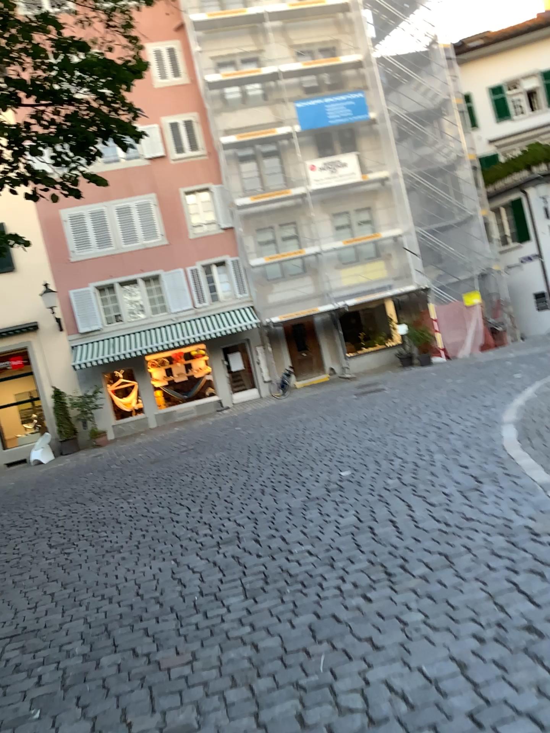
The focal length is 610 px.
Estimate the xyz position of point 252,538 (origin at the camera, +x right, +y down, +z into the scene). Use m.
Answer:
(-0.17, 1.43, 4.86)

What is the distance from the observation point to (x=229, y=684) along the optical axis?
107 inches

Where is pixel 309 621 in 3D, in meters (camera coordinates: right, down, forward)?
(0.19, 1.36, 3.16)

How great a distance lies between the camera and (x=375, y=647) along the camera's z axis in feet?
9.04

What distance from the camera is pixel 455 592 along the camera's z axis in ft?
10.2

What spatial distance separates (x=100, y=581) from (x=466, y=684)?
3.00 metres

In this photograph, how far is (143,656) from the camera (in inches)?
124

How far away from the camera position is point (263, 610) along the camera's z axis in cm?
344

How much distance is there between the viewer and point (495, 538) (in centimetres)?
376

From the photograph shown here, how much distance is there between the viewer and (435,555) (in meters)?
3.67

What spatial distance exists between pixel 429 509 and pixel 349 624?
1761 millimetres

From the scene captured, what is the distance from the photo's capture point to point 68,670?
3.13m

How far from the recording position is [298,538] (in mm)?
4586

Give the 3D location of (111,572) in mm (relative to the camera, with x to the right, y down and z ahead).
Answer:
(-1241, 1643, 4672)
